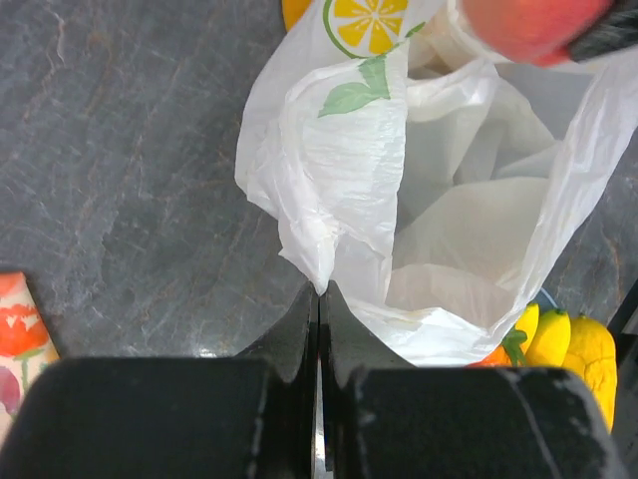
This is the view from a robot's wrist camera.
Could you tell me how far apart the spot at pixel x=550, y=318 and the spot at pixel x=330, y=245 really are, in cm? roughly 27.1 cm
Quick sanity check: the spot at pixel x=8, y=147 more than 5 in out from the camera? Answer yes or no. yes
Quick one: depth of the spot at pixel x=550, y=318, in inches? roughly 12.7 in
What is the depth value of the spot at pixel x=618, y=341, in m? roughly 0.442 m
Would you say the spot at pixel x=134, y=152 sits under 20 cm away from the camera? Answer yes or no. no
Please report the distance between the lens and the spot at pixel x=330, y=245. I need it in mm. roughly 136 mm
